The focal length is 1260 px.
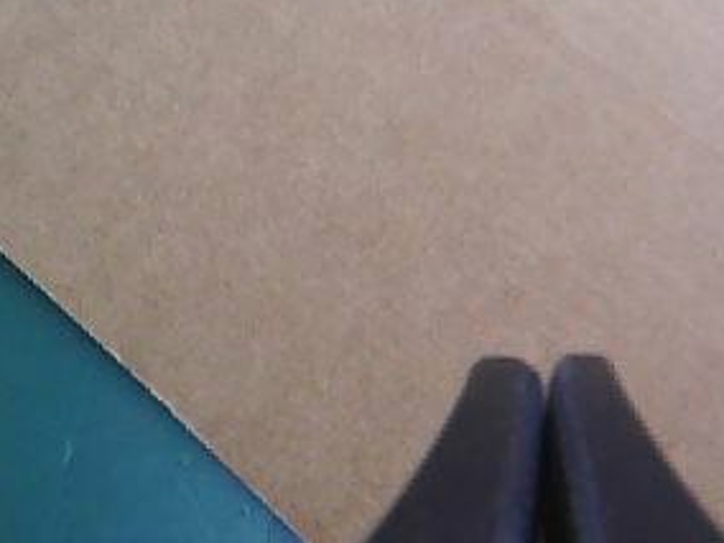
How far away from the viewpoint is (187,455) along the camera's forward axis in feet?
0.774

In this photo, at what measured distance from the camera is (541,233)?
22.3 centimetres

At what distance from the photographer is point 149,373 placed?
0.775ft

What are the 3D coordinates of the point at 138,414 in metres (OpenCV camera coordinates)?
(-0.039, 0.025, 0.240)

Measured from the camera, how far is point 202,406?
0.232 meters

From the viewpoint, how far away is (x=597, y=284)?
8.61 inches

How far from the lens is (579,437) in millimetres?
101

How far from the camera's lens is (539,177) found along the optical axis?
22.5 centimetres

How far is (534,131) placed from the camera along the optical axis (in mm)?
227

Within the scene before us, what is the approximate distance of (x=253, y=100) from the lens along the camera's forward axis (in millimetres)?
240
